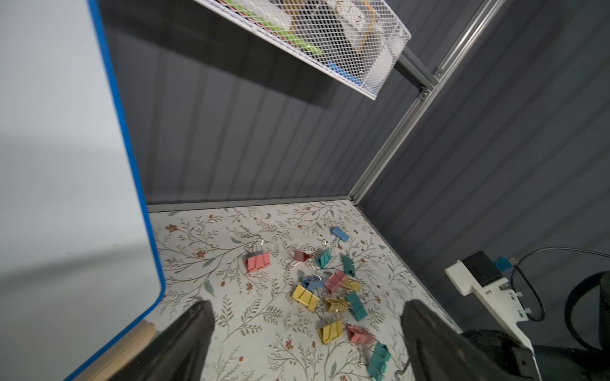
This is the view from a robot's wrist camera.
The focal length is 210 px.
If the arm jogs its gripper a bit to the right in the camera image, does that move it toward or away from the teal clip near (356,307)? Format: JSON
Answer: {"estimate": "toward"}
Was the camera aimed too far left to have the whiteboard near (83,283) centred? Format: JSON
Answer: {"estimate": "no"}
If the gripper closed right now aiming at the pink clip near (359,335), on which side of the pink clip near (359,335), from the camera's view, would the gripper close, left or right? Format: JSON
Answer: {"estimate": "left"}
